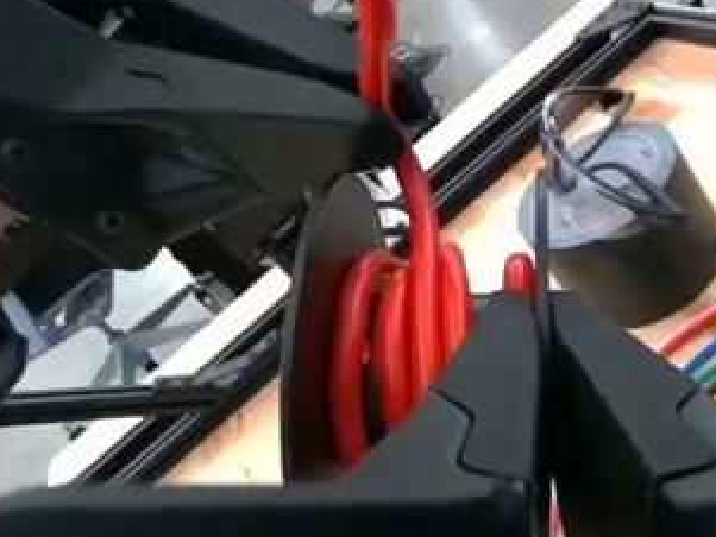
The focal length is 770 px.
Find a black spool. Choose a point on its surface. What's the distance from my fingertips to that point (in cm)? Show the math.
Where the fingertips would meet: at (538, 327), depth ≈ 10.9 cm
Black spool: at (638, 229), depth ≈ 40.6 cm
Forward = object depth - fingertip depth = 40.6 - 10.9 = 29.7 cm
Right of the fingertips ≈ 8.2 cm
Down from the fingertips ≈ -0.1 cm
Distance = √(forward² + right² + down²) = √(29.7² + 8.2² + (-0.1)²) = 30.8 cm
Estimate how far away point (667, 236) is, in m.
0.413
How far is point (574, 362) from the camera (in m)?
0.084
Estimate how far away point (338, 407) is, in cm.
10.3
